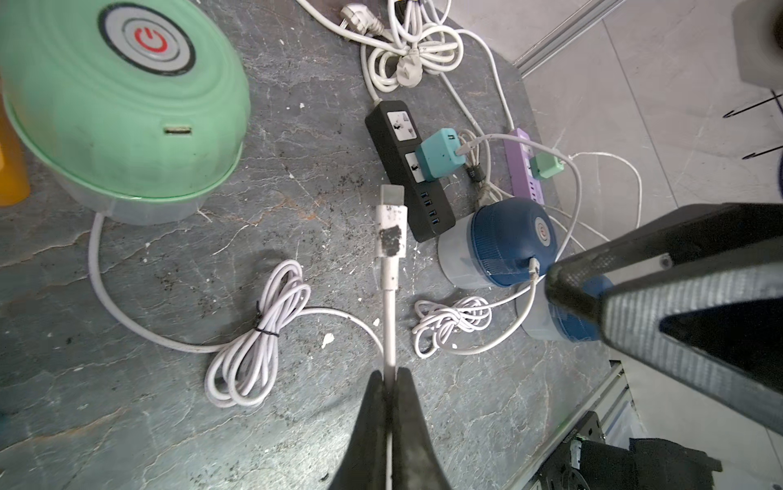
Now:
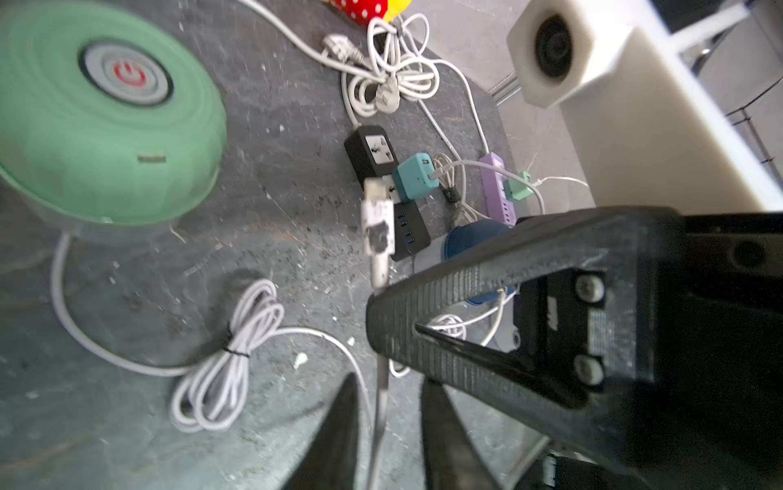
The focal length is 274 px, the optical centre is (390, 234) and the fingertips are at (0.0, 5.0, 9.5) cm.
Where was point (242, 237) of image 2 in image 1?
[267, 217]
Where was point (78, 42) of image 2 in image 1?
[97, 6]
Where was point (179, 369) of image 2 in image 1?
[212, 347]
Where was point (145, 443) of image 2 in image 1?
[183, 416]
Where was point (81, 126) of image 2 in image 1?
[106, 95]
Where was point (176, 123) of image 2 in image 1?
[200, 93]
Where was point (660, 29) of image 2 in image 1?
out of view
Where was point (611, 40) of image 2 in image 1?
out of view
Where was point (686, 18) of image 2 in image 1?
out of view
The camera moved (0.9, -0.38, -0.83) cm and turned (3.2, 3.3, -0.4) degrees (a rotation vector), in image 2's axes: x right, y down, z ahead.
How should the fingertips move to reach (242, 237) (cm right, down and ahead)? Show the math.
Same point in image 1: (267, 217)
Lens distortion: small
With the camera's turn undone = (267, 217) rotated by (-3.2, -3.3, 0.4) degrees = (248, 231)
Disparity in x = 248 − 242 = 6 px, too small to triangulate
Depth ≈ 23.4 cm
Right of the camera = (x − centre x) × depth / focal length = (242 − 390) × 23.4 / 274 = -12.6 cm
Down from the camera = (y − centre y) × depth / focal length = (237 − 234) × 23.4 / 274 = 0.3 cm
From the fingertips = (right, down, depth) − fingertips = (-12.6, 0.3, 23.4) − (0.0, 5.0, 9.5) = (-12.6, -4.7, 13.9) cm
Would closing now pinch that exact spot? no
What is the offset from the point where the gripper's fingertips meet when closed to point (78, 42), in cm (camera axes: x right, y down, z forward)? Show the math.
Same point in image 1: (97, 6)
Lens distortion: small
With the camera's turn undone = (97, 6) rotated by (-3.2, -3.3, 0.4) degrees = (77, 15)
Disparity in y = 15 − 42 = -27 px
Pixels from centre = 15 − 234 = -219 px
Depth = (focal length × move down − pixels from centre × move ahead) / disparity = (274 × (-0.38) − (-219) × (-0.83)) / (-27) = (-104.12 − 181.77) / (-27) = -285.89 / (-27) = 10.6 cm
Right of the camera ≈ -12.1 cm
Down from the camera ≈ -7.0 cm
From the fingertips = (right, down, depth) − fingertips = (-12.1, -7.0, 10.6) − (0.0, 5.0, 9.5) = (-12.1, -12.0, 1.1) cm
Would closing now pinch that exact spot? no
